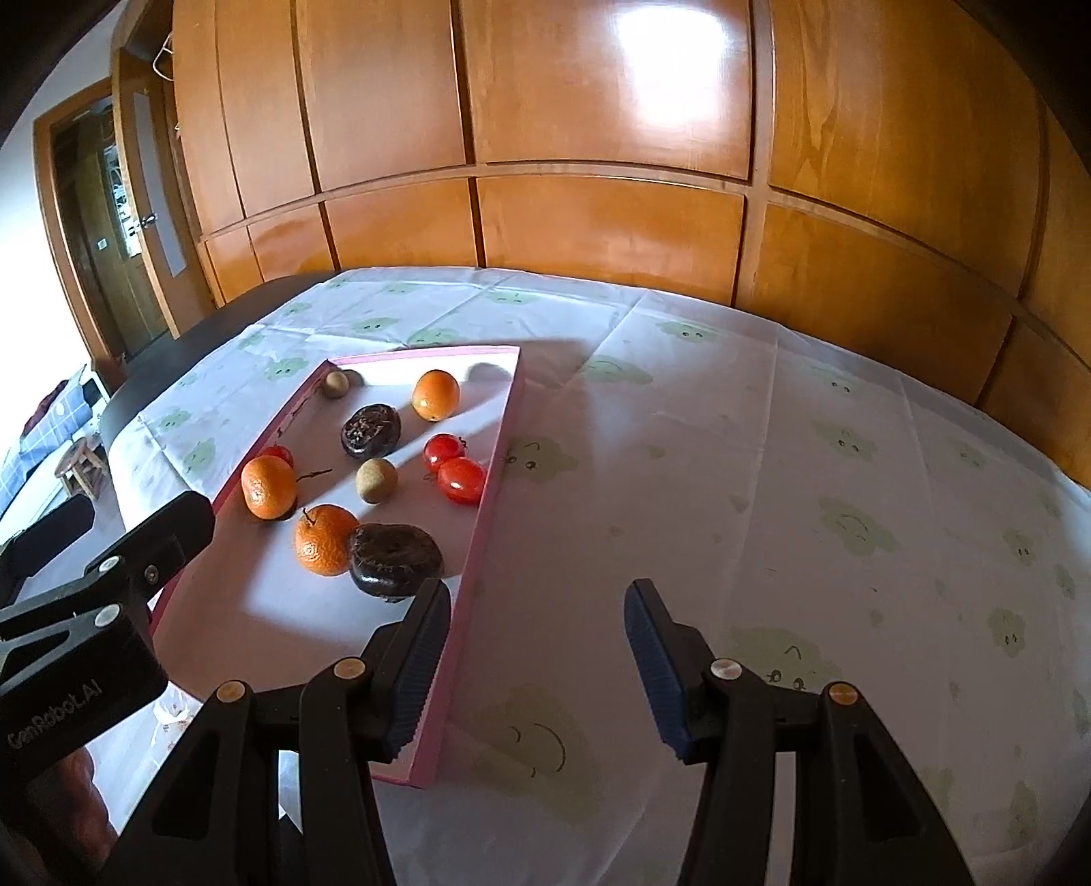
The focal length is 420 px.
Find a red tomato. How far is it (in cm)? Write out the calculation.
Pixel: (460, 478)
Edge pixels: (455, 502), (466, 458)
Span in pixels = √((466 - 455)² + (502 - 458)²) = 45 px
Physical span ≈ 2.5 cm
Depth = focal length · physical span / span in pixels = 420 · 2.5 / 45 = 23.3 cm
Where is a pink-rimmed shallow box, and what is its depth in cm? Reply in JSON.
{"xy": [244, 613], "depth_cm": 19.4}
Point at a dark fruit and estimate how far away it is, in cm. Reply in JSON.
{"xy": [373, 432], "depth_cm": 26.5}
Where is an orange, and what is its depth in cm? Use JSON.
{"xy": [324, 527], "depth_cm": 19.4}
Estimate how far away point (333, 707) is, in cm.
6.2
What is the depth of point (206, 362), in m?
0.473
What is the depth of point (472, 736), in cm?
15.5
